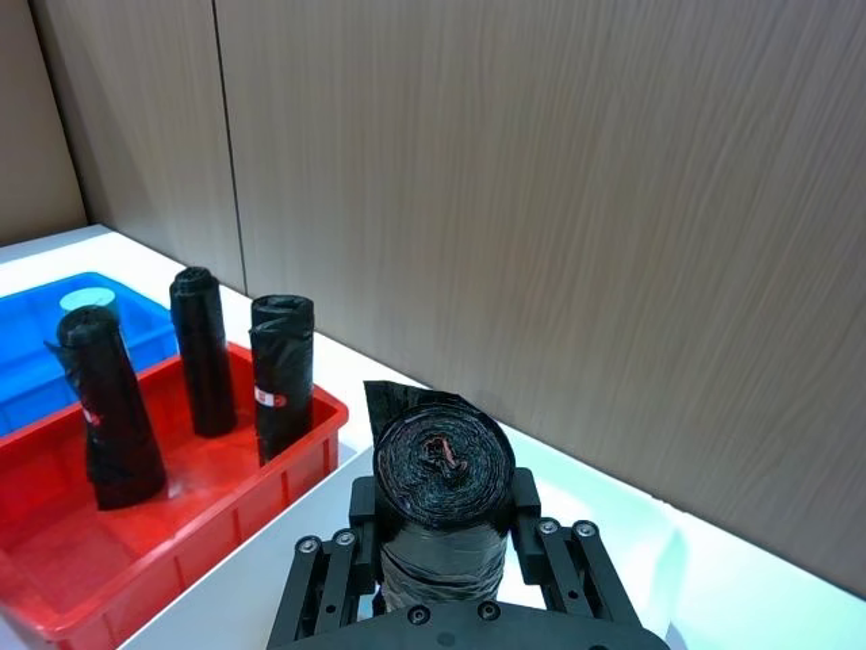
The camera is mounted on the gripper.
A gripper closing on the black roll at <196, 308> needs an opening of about thirty-seven millimetres.
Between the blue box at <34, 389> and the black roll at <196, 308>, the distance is one hundred fifty-six millimetres.
